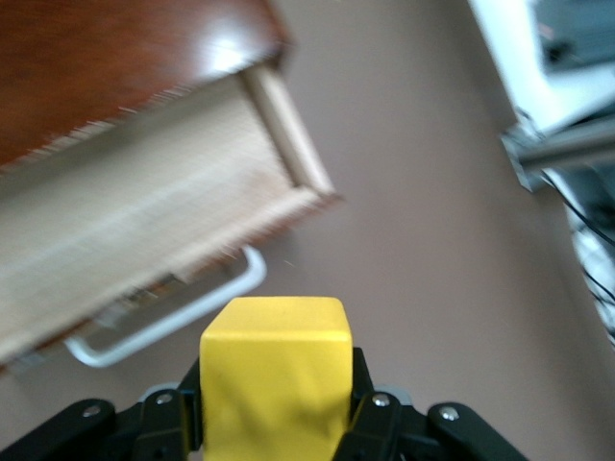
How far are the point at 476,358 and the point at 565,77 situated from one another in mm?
455

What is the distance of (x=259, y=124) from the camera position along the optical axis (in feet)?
1.133

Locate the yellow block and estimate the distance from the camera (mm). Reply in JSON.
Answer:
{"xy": [274, 369], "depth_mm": 121}

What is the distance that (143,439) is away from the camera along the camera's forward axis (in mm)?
91

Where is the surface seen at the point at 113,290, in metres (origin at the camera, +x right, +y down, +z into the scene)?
(-0.155, 0.046, 0.292)

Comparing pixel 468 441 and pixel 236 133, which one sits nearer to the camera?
pixel 468 441

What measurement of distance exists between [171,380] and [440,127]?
1.609ft

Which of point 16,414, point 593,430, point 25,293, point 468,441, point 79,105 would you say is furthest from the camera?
point 593,430

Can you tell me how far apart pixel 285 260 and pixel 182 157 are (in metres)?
0.197

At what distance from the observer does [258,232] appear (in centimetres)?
29.9

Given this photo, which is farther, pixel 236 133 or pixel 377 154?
pixel 377 154

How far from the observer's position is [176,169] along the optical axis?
330mm

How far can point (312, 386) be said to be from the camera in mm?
122

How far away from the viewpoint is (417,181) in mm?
519

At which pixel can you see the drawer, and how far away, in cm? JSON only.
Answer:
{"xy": [145, 241], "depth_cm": 32.6}

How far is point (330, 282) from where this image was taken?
1.608ft

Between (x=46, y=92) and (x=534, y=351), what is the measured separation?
667 mm

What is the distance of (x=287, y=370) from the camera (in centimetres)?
12.2

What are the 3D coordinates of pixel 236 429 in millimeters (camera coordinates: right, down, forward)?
(-24, 66, 122)
